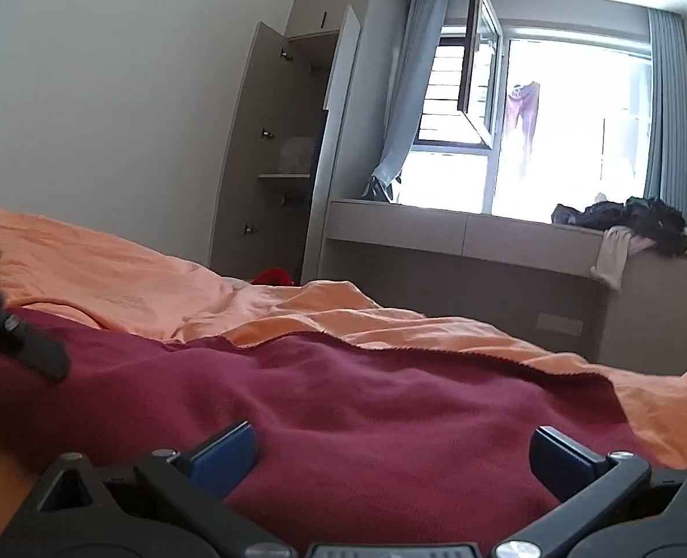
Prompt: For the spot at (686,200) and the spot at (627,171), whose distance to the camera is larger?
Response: the spot at (627,171)

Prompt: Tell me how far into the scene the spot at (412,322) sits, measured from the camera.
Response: 0.69 m

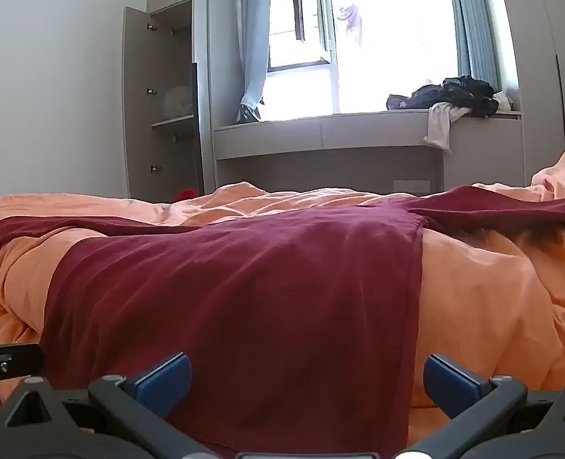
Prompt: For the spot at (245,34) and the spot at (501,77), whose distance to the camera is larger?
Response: the spot at (245,34)

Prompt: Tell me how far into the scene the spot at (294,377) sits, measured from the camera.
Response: 0.26 m

